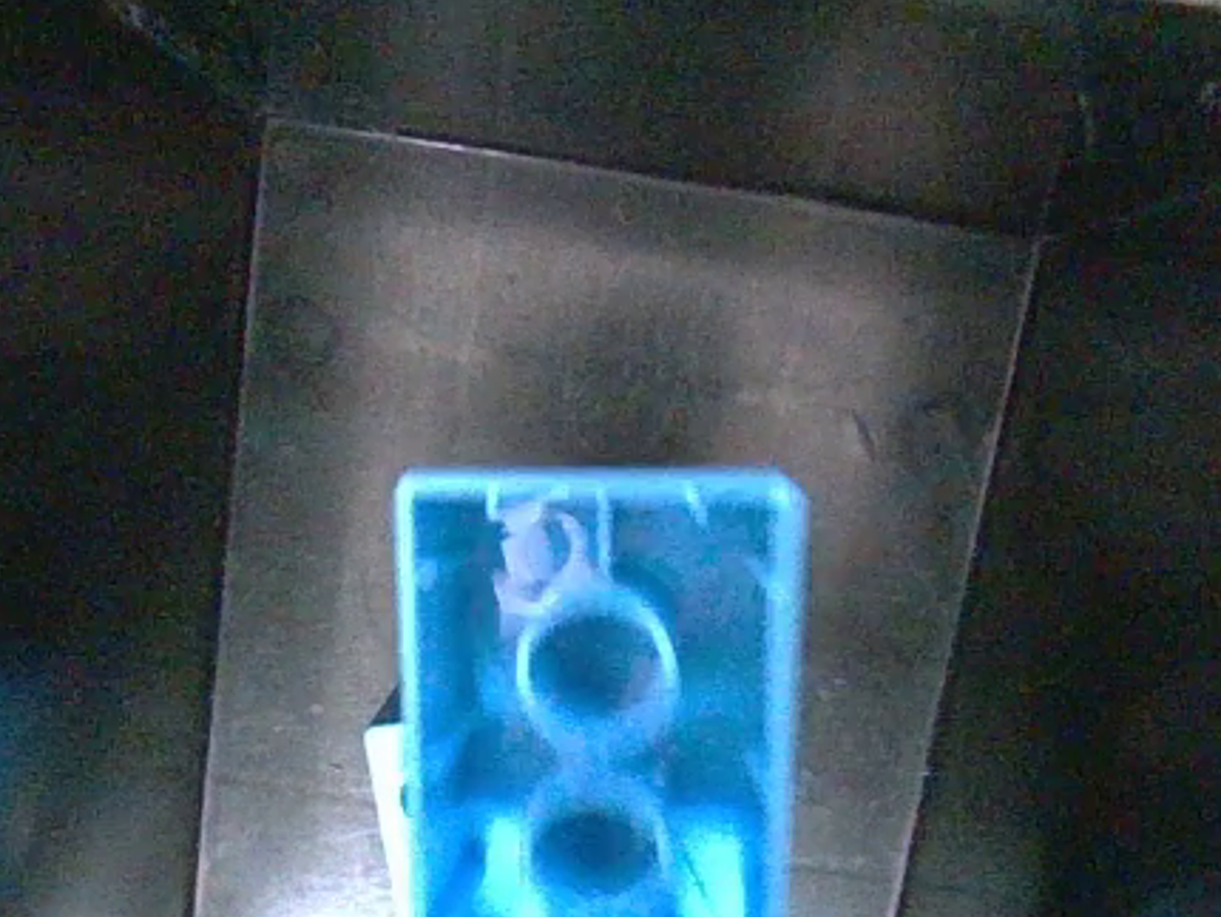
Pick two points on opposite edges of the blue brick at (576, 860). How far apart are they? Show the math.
Actual span ≈ 3.0 cm
Endpoints: (406, 859), (786, 863)
Apparent span = √((786 − 406)² + (863 − 859)²) = 380 px
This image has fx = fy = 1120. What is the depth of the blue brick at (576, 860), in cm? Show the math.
Depth = focal length × actual span ÷ apparent span = 1120 × 3.0 ÷ 380 = 8.8 cm
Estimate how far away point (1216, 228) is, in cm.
9.9
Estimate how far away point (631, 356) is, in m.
0.142
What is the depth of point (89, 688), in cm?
11.4
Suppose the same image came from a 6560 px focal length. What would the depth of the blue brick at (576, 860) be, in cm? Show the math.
Depth = focal length × actual span ÷ apparent span = 6560 × 3.0 ÷ 380 = 51.8 cm
